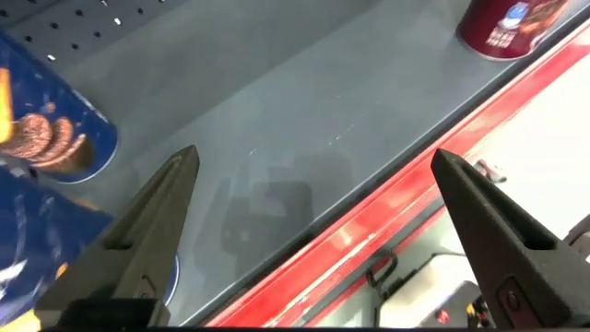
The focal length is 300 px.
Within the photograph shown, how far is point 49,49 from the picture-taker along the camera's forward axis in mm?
288

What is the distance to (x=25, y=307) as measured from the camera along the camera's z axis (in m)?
0.107

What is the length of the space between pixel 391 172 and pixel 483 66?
132 mm

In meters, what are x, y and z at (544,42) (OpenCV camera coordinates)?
(0.220, -0.112, 0.263)

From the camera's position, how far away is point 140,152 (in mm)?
252

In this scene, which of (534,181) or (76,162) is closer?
(76,162)

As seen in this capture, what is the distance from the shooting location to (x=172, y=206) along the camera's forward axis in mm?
100

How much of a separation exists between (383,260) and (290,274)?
849 millimetres

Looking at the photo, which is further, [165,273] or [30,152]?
[30,152]

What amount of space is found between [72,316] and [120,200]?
0.195m

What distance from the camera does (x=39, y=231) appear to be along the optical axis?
0.353ft

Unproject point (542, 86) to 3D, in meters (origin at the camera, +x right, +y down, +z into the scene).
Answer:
(0.228, -0.078, 0.274)

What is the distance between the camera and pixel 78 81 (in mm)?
295

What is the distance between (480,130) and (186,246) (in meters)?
0.251

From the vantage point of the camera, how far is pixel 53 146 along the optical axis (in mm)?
208

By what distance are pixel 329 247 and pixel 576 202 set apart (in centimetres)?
132.6

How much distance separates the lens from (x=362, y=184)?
0.222 m

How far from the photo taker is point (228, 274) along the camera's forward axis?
8.00 inches

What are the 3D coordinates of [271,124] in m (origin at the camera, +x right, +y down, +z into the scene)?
(-0.017, -0.039, 0.253)

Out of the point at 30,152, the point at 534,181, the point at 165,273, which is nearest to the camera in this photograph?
the point at 165,273

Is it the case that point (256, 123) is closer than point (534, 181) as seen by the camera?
Yes

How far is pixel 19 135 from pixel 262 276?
0.578ft

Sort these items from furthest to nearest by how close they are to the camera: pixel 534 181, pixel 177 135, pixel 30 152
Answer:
pixel 534 181
pixel 177 135
pixel 30 152
